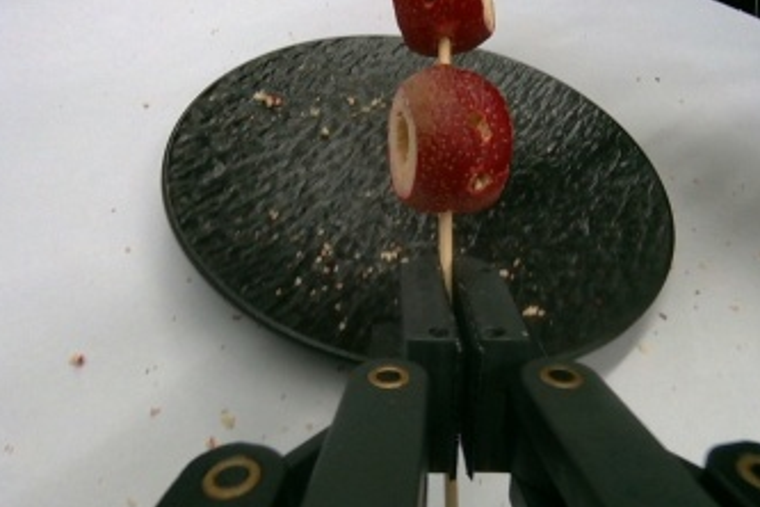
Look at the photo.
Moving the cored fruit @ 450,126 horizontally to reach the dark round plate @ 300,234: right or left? left
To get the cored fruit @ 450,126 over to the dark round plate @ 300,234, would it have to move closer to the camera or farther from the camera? farther
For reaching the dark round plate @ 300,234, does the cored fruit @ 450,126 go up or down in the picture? down
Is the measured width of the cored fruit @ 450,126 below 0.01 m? No
